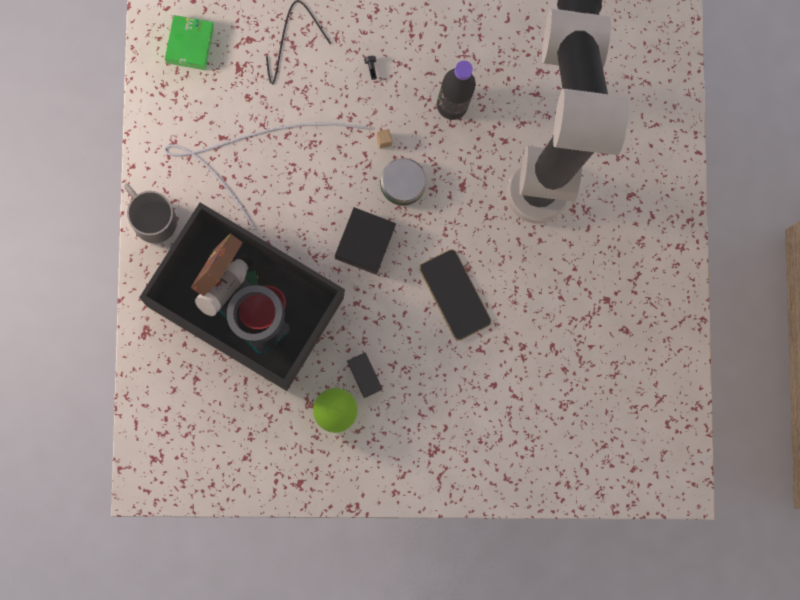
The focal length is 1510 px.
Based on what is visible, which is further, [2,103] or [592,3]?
[2,103]

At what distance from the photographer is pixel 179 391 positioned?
107.55 inches

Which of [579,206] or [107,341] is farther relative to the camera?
[107,341]

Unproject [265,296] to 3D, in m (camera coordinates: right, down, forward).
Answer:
(-0.242, -0.006, 2.711)

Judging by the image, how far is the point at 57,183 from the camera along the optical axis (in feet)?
11.353

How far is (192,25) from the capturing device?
9.176ft

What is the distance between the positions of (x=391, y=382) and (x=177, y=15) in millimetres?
799

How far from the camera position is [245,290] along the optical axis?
104.42 inches

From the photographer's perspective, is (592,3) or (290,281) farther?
(290,281)

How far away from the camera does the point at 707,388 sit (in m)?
2.785

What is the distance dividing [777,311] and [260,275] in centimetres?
136.0

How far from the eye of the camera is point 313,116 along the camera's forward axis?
281.7 cm

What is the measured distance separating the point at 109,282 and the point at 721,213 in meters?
1.431

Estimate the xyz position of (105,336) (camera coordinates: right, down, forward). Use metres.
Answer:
(-0.669, 0.083, 3.418)

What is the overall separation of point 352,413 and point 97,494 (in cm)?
93.6

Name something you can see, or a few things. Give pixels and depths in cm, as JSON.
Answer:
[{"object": "block", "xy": [364, 375], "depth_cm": 273.4}]

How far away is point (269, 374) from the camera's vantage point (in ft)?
8.612

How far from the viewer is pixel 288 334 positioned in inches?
108.42
